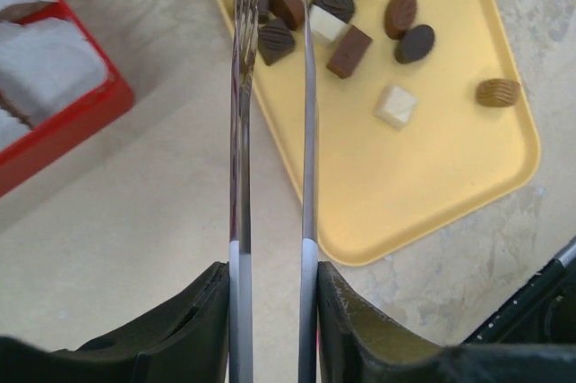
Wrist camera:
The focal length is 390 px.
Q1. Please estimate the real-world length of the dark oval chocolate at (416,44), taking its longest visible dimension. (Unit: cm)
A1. I'd put the dark oval chocolate at (416,44) at 3.8 centimetres.

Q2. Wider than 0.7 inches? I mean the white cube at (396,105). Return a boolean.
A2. true

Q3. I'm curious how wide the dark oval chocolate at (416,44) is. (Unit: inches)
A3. About 0.9 inches across.

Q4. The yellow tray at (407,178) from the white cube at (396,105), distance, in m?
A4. That's roughly 0.062 metres.

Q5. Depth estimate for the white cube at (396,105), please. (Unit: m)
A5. Roughly 0.304 metres.

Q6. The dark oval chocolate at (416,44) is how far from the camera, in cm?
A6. That's 30.1 centimetres.

